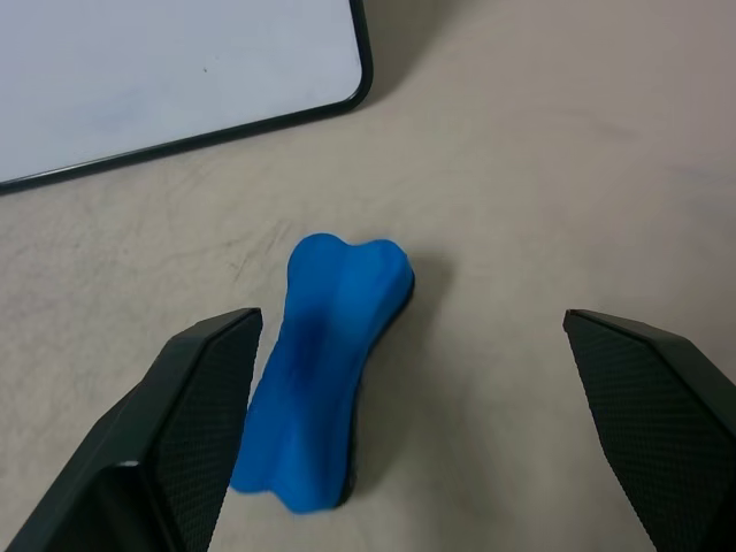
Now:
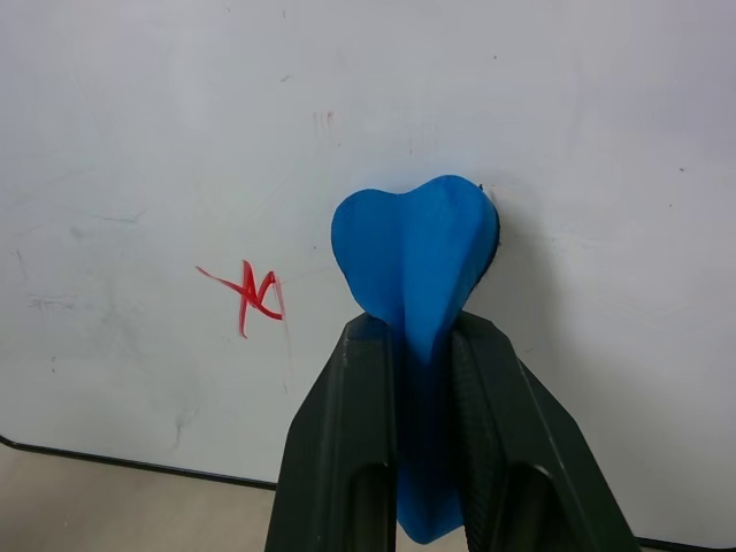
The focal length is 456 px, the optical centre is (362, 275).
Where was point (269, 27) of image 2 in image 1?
out of view
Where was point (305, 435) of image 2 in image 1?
on the gripper
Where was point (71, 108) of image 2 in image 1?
out of view
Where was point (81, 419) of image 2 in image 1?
out of view
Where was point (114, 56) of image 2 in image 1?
out of view
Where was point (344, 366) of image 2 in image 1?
on the gripper
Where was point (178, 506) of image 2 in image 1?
out of view
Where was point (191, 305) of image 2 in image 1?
out of view
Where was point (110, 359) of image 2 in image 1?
out of view
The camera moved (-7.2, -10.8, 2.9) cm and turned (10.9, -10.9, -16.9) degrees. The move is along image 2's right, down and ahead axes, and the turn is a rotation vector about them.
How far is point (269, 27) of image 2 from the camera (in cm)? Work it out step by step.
In image 1: out of view, so can't triangulate
Depth ≈ 9.5 cm
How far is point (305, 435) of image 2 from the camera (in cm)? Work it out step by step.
In image 1: it moves with the camera, so can't triangulate
Depth ≈ 6.6 cm
